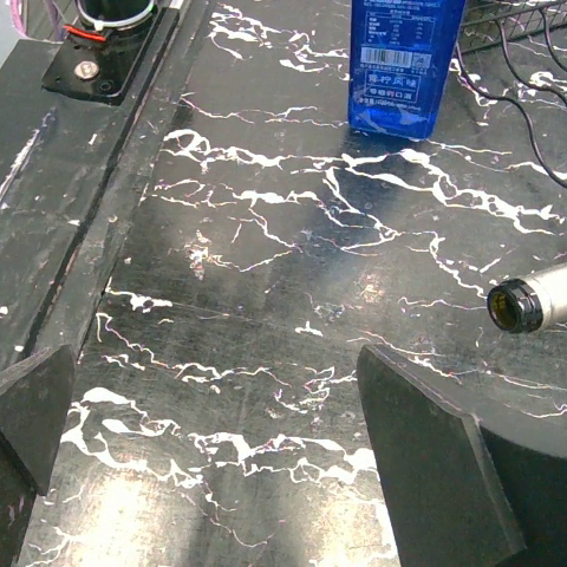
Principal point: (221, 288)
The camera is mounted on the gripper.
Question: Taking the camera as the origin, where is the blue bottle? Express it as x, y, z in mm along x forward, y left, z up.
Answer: (326, -116, 163)

